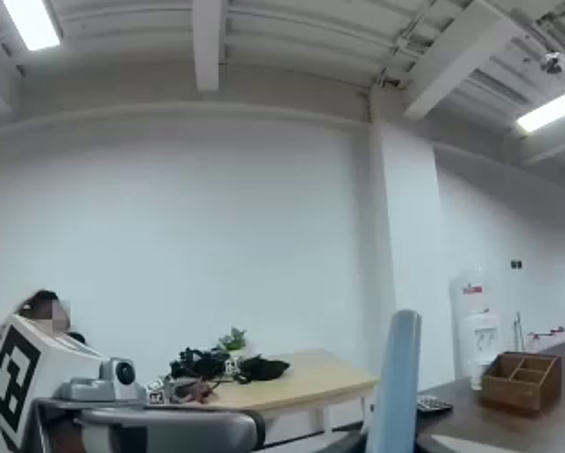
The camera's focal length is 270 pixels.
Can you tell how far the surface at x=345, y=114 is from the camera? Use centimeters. ~236 centimeters
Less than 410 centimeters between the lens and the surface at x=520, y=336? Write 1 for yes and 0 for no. 1
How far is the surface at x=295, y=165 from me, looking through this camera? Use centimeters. ~226 centimeters
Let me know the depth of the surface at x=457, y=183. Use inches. ~97 inches
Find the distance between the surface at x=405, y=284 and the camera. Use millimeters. ~1853 millimeters
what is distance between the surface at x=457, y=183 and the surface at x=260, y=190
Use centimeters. ~192 centimeters
